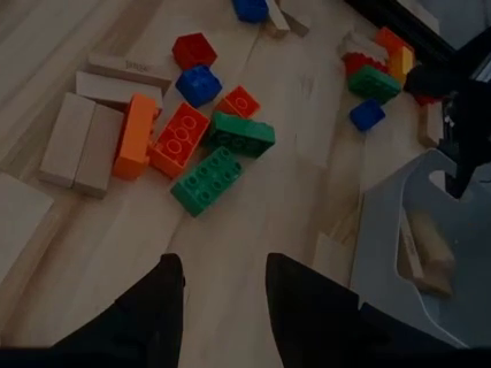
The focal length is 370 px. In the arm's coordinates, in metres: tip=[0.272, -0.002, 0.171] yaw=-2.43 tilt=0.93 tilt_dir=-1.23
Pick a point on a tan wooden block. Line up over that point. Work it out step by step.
Tan wooden block: at (60, 162)
Where the gripper would land: (95, 350)
Offset right in the image: about -0.048 m
Offset up in the image: about 0.127 m
Image right, in the arm's axes = (cos(yaw), sin(yaw)) = (cos(-2.43), sin(-2.43)) = (-0.757, -0.653)
Image up, in the arm's axes = (-sin(yaw), cos(yaw)) = (0.653, -0.757)
Move = offset right * image right + offset up * image up = -0.048 * (-0.757, -0.653) + 0.127 * (0.653, -0.757) = (0.119, -0.065) m
Goal = tip + move = (0.272, -0.002) + (0.119, -0.065) = (0.391, -0.067) m
Distance to move = sqrt(0.119^2 + (-0.065)^2) = 0.136 m
Lined up before the move (within 0.02 m)? 0.136 >= 0.02, so no
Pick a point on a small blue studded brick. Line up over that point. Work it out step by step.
Small blue studded brick: at (198, 84)
Where the gripper would land: (95, 350)
Offset right in the image: about 0.060 m
Offset up in the image: about 0.241 m
Image right, in the arm's axes = (cos(yaw), sin(yaw)) = (cos(-2.43), sin(-2.43)) = (-0.757, -0.653)
Image up, in the arm's axes = (-sin(yaw), cos(yaw)) = (0.653, -0.757)
Move = offset right * image right + offset up * image up = 0.060 * (-0.757, -0.653) + 0.241 * (0.653, -0.757) = (0.112, -0.222) m
Goal = tip + move = (0.272, -0.002) + (0.112, -0.222) = (0.384, -0.224) m
Distance to move = sqrt(0.112^2 + (-0.222)^2) = 0.249 m
Lined up before the move (within 0.02 m)? 0.249 >= 0.02, so no
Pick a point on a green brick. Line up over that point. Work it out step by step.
Green brick: at (198, 189)
Where the gripper would land: (95, 350)
Offset right in the image: about 0.064 m
Offset up in the image: about 0.129 m
Image right, in the arm's axes = (cos(yaw), sin(yaw)) = (cos(-2.43), sin(-2.43)) = (-0.757, -0.653)
Image up, in the arm's axes = (-sin(yaw), cos(yaw)) = (0.653, -0.757)
Move = offset right * image right + offset up * image up = 0.064 * (-0.757, -0.653) + 0.129 * (0.653, -0.757) = (0.036, -0.139) m
Goal = tip + move = (0.272, -0.002) + (0.036, -0.139) = (0.308, -0.141) m
Distance to move = sqrt(0.036^2 + (-0.139)^2) = 0.144 m
Lined up before the move (within 0.02 m)? 0.144 >= 0.02, so no
